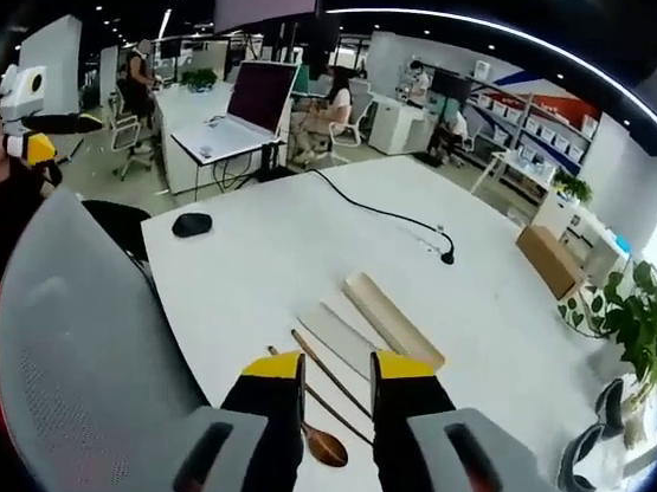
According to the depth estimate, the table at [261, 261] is 497 mm from the camera.
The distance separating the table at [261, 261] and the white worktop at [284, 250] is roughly 61 mm.
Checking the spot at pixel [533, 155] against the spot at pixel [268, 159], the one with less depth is the spot at pixel [268, 159].
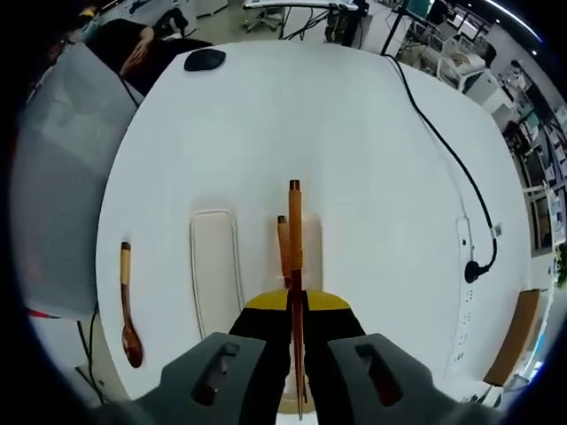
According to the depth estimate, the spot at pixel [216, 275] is 175 mm from the camera.
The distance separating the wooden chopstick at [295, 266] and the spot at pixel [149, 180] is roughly 229 mm.
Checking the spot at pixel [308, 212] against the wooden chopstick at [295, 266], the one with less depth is the wooden chopstick at [295, 266].
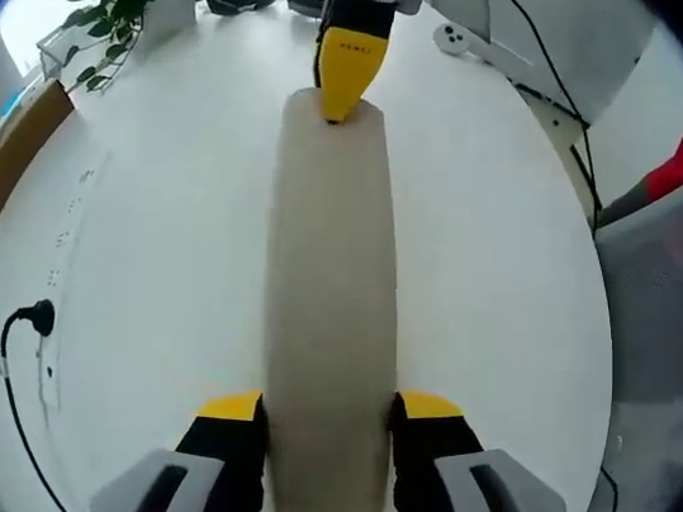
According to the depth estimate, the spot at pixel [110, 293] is 156 mm from the camera.
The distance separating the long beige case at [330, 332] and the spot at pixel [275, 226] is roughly 47 mm.
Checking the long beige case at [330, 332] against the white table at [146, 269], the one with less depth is the long beige case.
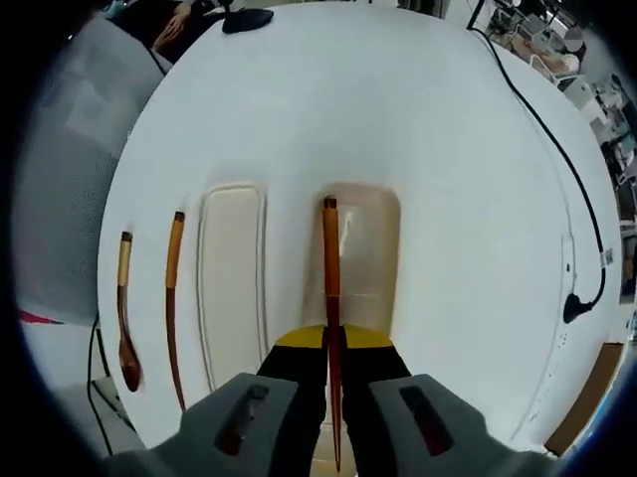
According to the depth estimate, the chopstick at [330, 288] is 120 mm from the camera.
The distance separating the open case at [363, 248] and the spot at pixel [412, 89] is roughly 166 mm.
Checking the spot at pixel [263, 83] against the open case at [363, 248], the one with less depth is the open case at [363, 248].
